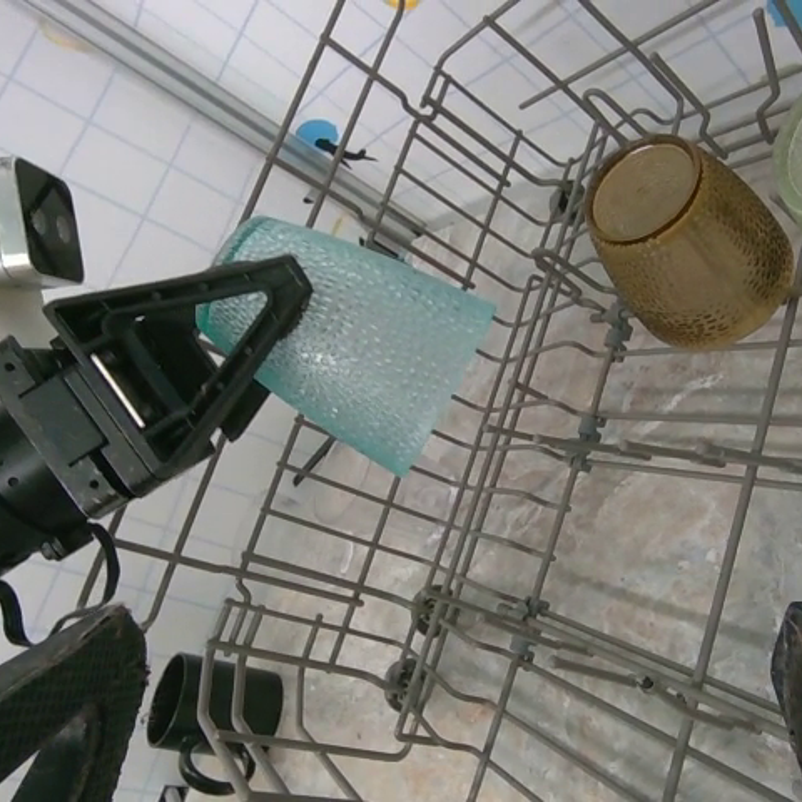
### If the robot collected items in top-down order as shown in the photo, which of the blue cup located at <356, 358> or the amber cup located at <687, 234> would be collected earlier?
the amber cup

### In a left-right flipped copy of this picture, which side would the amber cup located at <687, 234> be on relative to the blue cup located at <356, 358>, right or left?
left

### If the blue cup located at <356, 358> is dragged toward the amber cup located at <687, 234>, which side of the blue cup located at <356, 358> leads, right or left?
right

